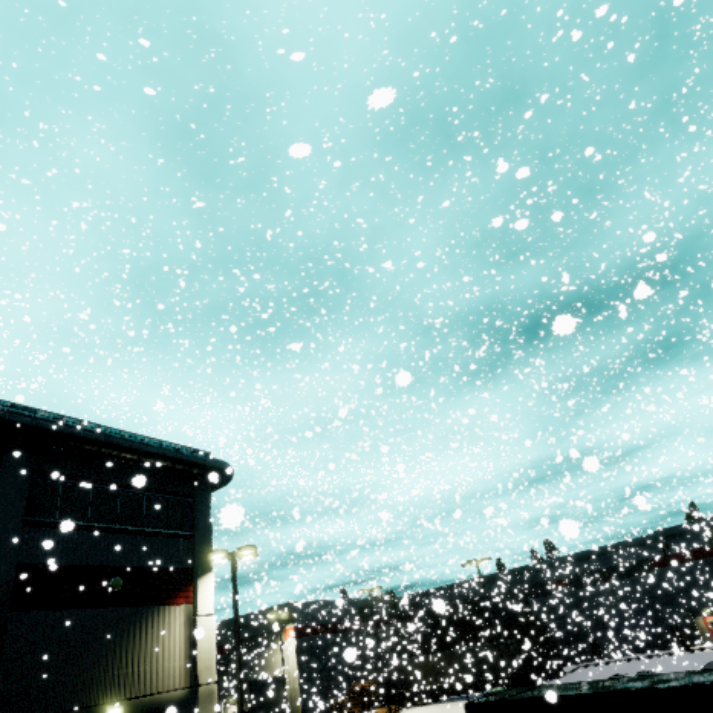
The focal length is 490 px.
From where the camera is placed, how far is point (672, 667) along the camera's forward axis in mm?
37574

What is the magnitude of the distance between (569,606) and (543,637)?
10.6 m

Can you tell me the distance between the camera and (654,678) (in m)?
10.00

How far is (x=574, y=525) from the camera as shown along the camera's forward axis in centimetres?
322

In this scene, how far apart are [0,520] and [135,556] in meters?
5.04

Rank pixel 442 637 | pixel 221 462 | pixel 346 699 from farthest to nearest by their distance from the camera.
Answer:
pixel 442 637
pixel 346 699
pixel 221 462

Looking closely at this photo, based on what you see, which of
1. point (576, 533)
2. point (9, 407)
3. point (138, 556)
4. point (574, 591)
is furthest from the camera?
point (574, 591)

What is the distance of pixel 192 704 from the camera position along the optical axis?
1800cm

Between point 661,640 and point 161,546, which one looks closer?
point 161,546

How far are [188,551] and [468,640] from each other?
3949cm

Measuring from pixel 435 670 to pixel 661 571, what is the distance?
26.2 m

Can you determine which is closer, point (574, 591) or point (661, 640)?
point (661, 640)

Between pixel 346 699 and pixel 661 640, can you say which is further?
pixel 661 640

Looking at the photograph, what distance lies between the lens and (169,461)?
20.8 meters

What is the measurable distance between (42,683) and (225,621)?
43745 mm

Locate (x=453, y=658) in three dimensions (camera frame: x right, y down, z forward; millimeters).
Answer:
(9180, 28768, 44529)

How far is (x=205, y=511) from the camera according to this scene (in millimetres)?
22438

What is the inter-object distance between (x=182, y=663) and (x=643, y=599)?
167ft

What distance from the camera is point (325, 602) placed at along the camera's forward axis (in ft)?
175

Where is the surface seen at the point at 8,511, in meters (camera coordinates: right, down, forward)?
(-11.59, 5.21, 15.99)

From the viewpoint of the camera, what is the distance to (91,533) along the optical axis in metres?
18.0

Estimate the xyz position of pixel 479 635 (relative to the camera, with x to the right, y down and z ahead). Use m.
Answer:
(11.72, 26.76, 44.94)

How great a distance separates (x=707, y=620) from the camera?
46709 millimetres
